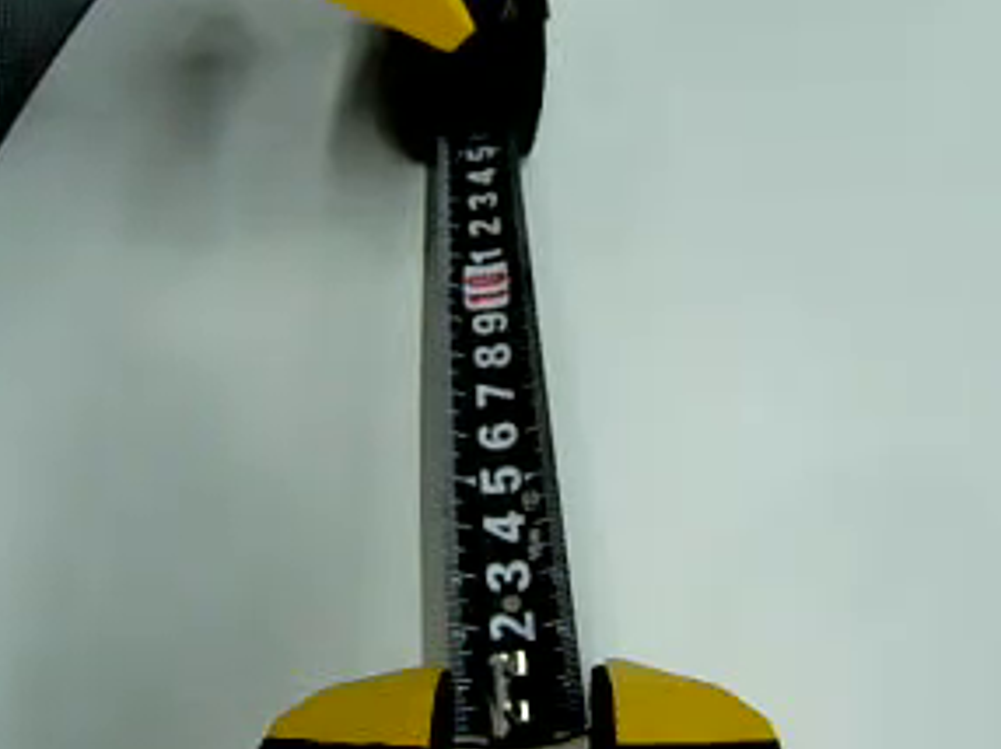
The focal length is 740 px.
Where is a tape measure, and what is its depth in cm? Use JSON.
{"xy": [502, 631], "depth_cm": 12.3}
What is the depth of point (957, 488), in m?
0.158
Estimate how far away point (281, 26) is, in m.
0.272
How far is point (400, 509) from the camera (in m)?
0.156
